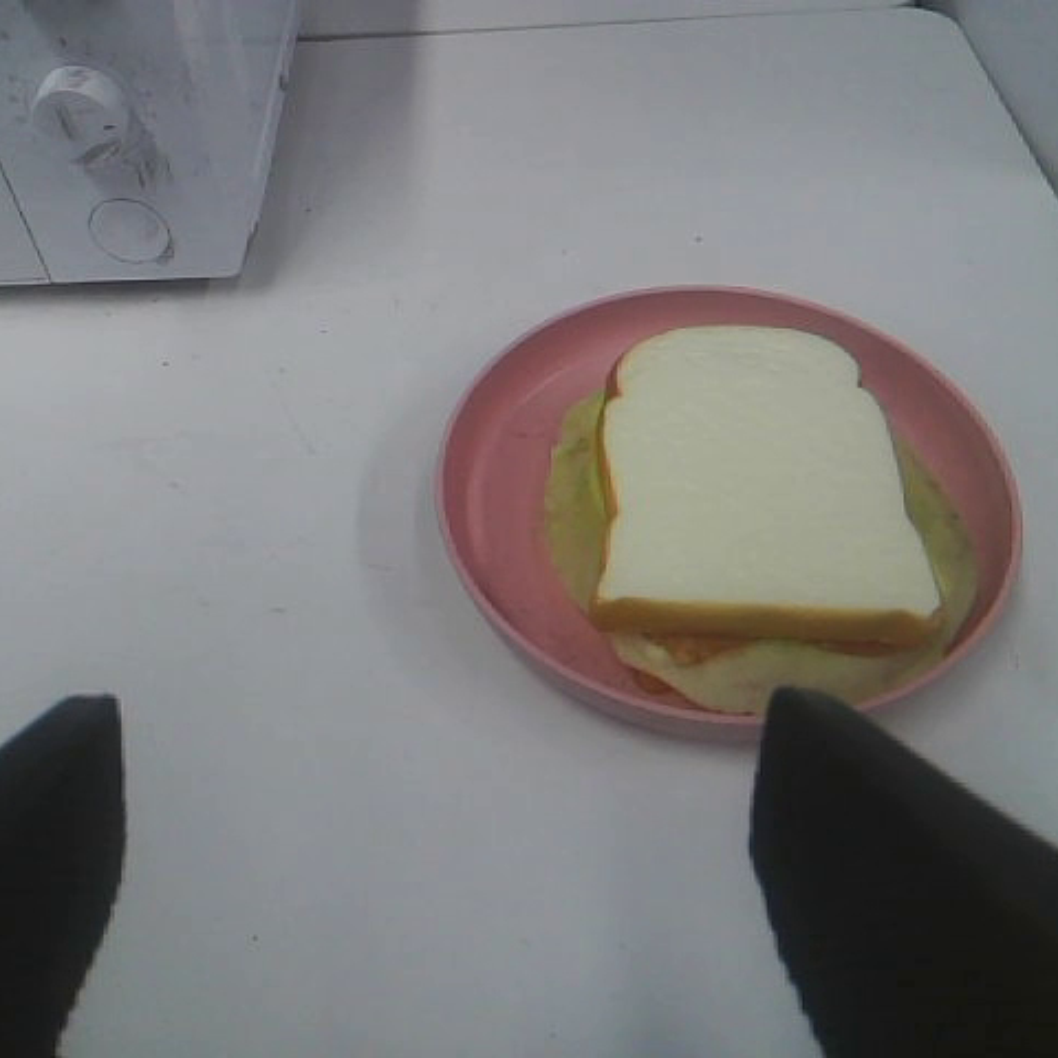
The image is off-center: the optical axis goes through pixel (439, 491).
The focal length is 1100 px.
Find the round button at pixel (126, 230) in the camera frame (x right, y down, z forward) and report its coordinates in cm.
(-14.3, -11.7, 50.5)

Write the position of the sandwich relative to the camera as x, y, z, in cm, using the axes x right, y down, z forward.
(10.5, 1.9, 36.7)

